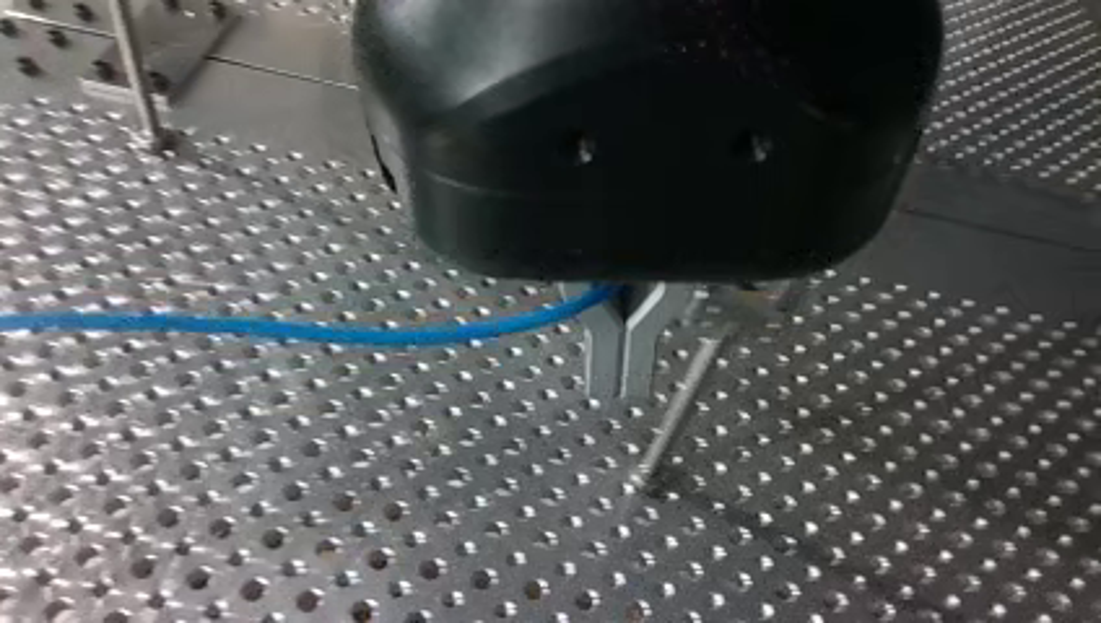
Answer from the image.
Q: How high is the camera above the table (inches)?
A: The camera is at 11.6 inches.
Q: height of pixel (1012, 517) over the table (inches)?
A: Its height is 0.0 inches.
